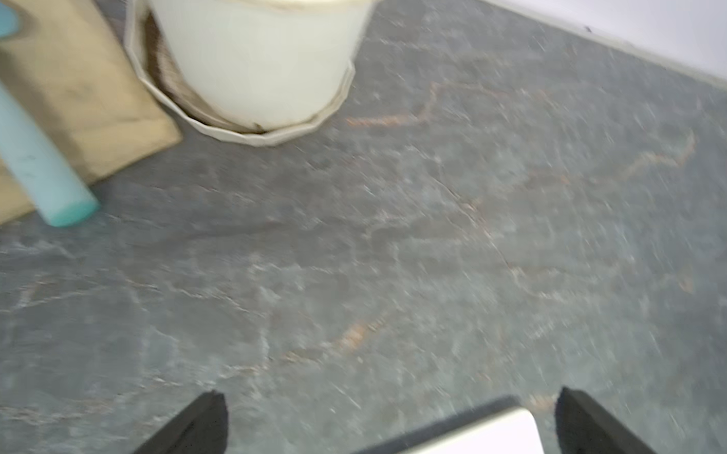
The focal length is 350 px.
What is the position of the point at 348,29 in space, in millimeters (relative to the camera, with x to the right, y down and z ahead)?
(-8, -105, 194)

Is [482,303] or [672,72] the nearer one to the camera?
[482,303]

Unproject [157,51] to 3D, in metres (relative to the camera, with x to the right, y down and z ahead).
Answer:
(-0.154, -0.124, 0.268)

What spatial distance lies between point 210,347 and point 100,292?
0.07 meters

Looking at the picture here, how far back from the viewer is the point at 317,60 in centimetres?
20.5

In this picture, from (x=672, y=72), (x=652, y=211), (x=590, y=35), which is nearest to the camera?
(x=652, y=211)

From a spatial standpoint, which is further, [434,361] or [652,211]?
[652,211]

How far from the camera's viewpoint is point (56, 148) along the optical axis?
9.19 inches

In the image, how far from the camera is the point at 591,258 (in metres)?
0.34

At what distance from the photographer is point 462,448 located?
244mm

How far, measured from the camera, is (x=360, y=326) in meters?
0.26

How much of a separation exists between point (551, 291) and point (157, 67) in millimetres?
370

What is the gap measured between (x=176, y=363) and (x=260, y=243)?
0.09 m

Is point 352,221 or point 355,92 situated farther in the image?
point 355,92

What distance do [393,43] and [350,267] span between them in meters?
0.22

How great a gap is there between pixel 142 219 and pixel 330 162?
137 mm

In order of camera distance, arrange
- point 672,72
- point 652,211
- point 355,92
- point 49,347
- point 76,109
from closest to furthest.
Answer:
point 49,347 → point 76,109 → point 355,92 → point 652,211 → point 672,72

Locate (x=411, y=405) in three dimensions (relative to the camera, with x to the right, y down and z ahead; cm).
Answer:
(3.6, 12.1, 25.2)

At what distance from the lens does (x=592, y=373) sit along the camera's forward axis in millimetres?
301

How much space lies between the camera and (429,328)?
27.1 centimetres

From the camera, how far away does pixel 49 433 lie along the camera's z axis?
7.91 inches

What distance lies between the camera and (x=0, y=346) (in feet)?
0.67

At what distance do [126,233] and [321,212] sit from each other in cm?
12.9
